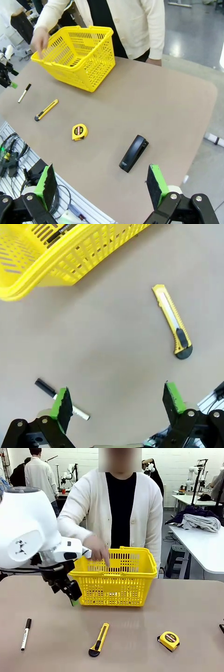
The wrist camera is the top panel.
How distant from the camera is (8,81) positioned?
61.9 cm

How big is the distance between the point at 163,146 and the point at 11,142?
897 millimetres

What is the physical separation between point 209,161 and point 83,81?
48.92 inches

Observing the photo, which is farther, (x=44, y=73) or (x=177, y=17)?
(x=177, y=17)

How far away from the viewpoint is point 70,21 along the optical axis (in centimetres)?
205.2

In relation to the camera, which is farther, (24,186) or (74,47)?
(74,47)

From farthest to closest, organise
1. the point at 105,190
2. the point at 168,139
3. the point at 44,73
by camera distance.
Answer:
the point at 44,73 → the point at 168,139 → the point at 105,190

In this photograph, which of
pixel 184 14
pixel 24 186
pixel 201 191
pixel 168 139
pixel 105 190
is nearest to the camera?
pixel 105 190

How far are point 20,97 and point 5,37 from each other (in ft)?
12.075

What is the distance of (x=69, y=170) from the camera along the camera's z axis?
0.566 meters

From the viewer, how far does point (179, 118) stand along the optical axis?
55.5cm

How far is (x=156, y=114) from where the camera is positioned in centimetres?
58.9

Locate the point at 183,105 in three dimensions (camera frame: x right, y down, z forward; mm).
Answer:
(257, -25, 575)

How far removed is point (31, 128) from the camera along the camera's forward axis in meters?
0.738

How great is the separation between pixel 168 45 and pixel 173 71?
5.636ft

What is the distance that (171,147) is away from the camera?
508 mm

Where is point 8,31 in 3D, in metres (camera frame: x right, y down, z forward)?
(-2.614, -2.102, 3.419)

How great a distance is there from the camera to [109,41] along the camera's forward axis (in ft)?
2.134

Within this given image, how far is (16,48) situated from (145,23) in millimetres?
3838

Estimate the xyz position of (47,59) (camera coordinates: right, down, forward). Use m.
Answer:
(-0.325, -0.270, 0.790)

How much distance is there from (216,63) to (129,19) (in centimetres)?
159.9

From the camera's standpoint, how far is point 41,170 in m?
0.752

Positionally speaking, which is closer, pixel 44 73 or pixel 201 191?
pixel 44 73
